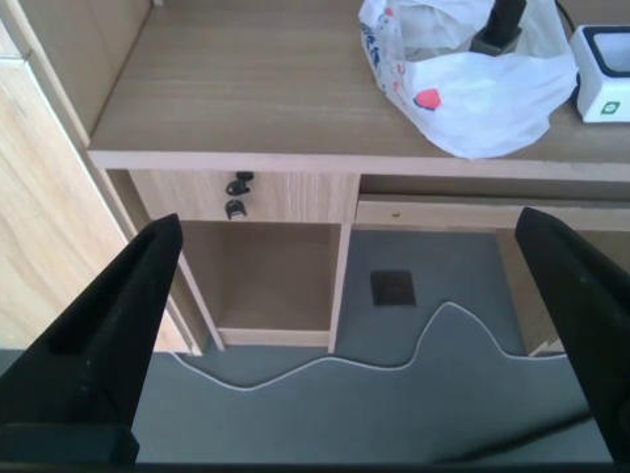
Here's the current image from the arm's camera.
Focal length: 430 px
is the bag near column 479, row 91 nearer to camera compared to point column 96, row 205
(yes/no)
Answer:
Yes.
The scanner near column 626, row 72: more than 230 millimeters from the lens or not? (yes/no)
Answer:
Yes.
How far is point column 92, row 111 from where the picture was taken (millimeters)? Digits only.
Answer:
507
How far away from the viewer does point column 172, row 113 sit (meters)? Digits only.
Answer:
0.53
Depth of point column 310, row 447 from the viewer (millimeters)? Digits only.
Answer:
944
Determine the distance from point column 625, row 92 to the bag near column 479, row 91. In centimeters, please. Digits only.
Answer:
22
